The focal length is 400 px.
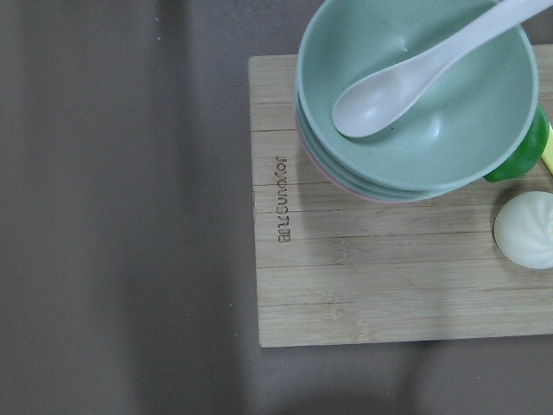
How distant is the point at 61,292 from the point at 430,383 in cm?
31.6

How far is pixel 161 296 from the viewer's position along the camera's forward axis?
1.096 feet

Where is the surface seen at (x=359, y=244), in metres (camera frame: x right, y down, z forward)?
(0.067, 0.031, 0.325)

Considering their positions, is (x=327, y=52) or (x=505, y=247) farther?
(x=505, y=247)

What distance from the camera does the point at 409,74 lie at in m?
0.26

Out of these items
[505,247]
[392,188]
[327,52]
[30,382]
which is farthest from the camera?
[30,382]

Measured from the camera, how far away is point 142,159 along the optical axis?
340 mm

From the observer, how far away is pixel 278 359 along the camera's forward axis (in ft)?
1.09

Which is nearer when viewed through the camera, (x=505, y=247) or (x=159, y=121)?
(x=505, y=247)

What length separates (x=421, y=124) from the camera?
0.899 ft

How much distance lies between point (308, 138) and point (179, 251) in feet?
0.51

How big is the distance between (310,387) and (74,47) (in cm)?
35.2

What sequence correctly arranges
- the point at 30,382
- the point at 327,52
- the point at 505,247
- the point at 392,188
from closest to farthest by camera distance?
the point at 392,188 → the point at 327,52 → the point at 505,247 → the point at 30,382

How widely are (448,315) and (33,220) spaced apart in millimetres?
355

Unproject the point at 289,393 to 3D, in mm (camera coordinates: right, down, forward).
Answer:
(10, 155, 330)

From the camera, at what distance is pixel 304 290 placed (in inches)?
12.71

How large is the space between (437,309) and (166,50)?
31.4cm

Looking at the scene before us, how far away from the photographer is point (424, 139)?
0.891 ft

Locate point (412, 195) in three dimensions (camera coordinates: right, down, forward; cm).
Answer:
(7.8, -0.6, 23.1)

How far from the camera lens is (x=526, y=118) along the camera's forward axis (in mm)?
221

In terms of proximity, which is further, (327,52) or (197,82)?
(197,82)

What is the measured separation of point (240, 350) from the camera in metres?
0.33

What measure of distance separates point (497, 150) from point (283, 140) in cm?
15.9
